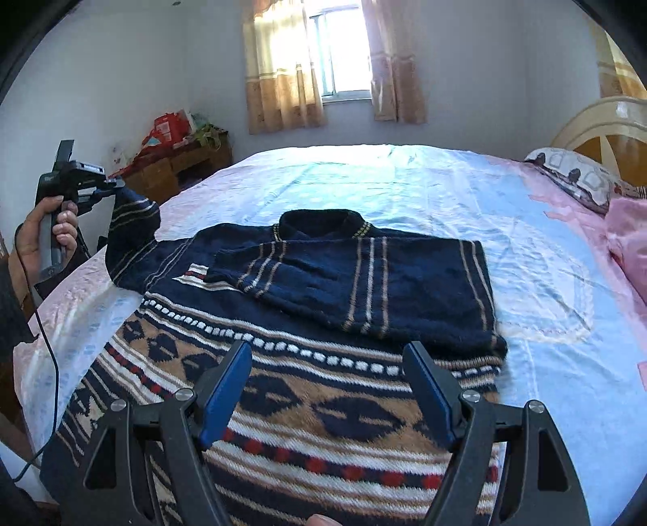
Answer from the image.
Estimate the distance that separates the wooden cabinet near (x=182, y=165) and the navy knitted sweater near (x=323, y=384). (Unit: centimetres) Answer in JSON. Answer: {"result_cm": 206.7}
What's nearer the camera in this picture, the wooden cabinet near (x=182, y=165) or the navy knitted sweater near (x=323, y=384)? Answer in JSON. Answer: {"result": "navy knitted sweater"}
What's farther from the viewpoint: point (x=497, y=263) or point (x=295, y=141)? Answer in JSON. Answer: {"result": "point (x=295, y=141)"}
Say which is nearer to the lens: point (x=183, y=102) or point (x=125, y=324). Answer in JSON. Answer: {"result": "point (x=125, y=324)"}
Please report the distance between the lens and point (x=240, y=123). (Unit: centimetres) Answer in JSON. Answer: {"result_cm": 187.1}
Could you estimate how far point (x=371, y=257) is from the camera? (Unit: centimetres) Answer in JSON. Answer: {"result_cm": 30.6}
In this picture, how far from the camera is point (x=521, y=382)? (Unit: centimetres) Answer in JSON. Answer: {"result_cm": 15.1}
